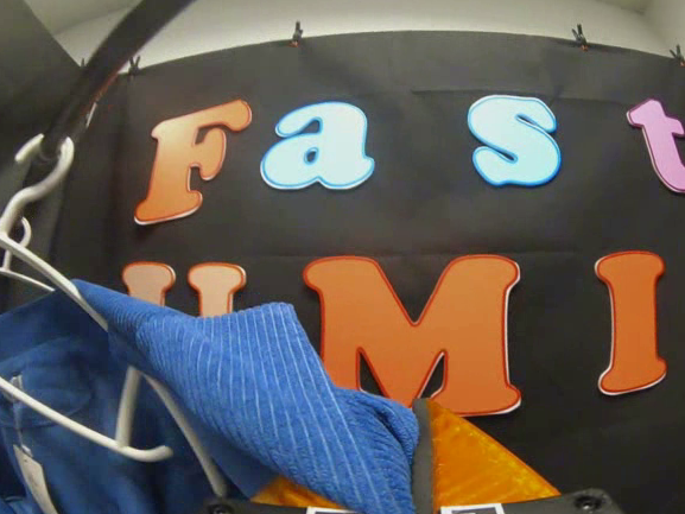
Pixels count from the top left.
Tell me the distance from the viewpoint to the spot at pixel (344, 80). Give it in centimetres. Roughly 82.5 centimetres.
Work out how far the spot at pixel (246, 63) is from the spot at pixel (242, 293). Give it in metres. Estimated: 0.723 metres.
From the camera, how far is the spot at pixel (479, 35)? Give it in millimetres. Estimated at 842 millimetres.
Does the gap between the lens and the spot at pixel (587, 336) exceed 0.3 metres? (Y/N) Y.
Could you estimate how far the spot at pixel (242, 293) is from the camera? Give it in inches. It's roughly 26.4 inches from the lens.
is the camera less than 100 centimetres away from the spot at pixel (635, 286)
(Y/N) Y.
